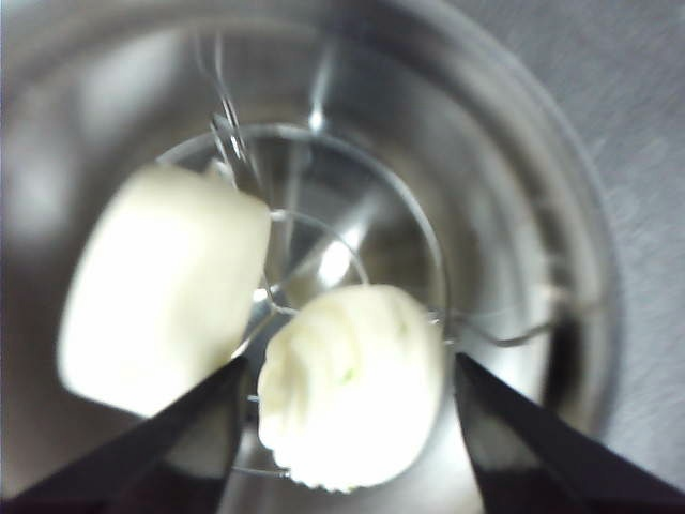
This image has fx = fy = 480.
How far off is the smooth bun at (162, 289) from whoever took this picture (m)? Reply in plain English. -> The smooth bun at (162, 289) lies at roughly 0.11 metres from the camera.
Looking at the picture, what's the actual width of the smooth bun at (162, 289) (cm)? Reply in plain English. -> The width across the smooth bun at (162, 289) works out to 4 centimetres.
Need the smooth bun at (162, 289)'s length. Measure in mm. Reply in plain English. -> The length of the smooth bun at (162, 289) is about 58 millimetres.
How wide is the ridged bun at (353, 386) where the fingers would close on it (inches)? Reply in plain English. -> The true width of the ridged bun at (353, 386) is 2 inches.
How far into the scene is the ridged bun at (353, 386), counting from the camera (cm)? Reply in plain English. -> The ridged bun at (353, 386) appears at a camera distance of 12 centimetres.
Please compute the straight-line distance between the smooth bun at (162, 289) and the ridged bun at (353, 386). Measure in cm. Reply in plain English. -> The smooth bun at (162, 289) and the ridged bun at (353, 386) sit about 5 centimetres from each other.
